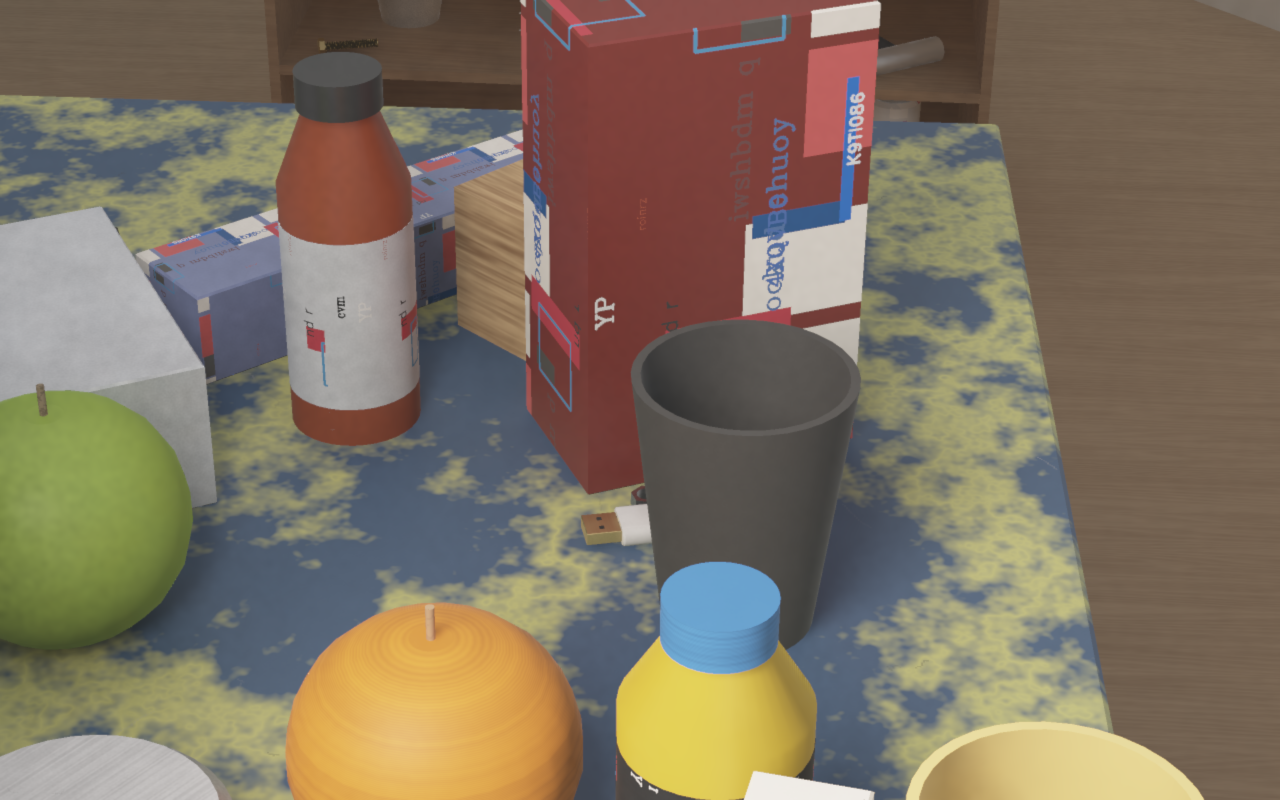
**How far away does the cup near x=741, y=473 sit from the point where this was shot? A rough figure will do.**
72 cm.

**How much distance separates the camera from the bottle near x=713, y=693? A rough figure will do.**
61 cm.

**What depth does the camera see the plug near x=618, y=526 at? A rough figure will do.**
82 cm.

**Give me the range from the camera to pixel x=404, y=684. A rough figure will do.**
64 cm.

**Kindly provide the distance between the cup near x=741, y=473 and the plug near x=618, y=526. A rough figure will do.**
11 cm.

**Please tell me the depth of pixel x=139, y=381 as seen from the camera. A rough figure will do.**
81 cm.

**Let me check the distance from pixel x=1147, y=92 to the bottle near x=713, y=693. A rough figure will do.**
257 cm.

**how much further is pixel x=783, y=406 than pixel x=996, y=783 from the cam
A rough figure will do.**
16 cm.

